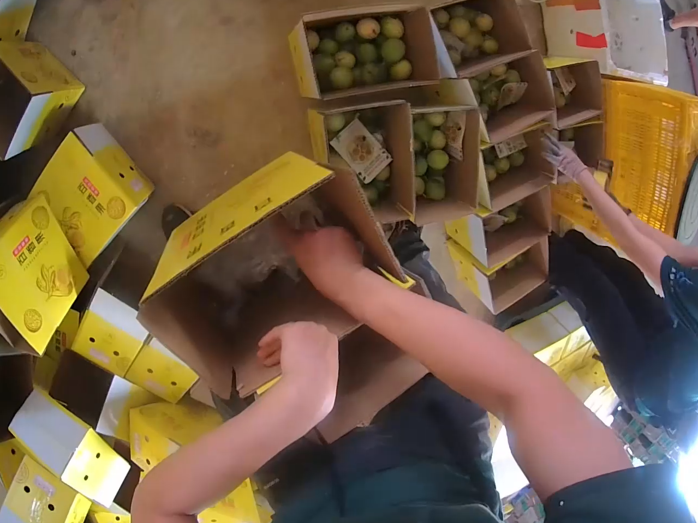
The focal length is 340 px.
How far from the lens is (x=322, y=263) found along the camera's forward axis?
428mm

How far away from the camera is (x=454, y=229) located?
1.060 m

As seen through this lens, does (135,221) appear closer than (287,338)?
No

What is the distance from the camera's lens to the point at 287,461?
44.4 cm

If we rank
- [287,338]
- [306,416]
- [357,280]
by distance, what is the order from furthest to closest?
[357,280]
[287,338]
[306,416]

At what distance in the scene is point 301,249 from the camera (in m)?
0.442

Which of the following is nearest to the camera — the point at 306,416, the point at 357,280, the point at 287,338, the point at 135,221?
the point at 306,416

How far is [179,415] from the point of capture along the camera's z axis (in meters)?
0.778

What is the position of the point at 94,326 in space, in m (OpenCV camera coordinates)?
(-0.667, 0.171, 0.677)

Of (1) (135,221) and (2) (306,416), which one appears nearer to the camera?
(2) (306,416)

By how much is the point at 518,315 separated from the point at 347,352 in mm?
959

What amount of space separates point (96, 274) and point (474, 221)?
1118mm

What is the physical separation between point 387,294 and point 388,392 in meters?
0.246

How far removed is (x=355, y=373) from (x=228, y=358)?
25.9 cm

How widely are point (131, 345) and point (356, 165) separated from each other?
2.487 feet

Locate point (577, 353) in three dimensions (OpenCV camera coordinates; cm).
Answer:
(114.2, 46.0, 134.1)

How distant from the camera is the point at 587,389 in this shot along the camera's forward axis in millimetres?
1296

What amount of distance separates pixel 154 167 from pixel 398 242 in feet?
2.400

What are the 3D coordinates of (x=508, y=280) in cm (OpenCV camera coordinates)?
(56.7, 6.8, 109.7)

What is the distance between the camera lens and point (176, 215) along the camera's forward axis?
864mm

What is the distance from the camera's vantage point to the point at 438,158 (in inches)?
33.06

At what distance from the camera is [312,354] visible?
1.124 ft

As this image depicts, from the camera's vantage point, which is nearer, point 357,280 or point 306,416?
point 306,416
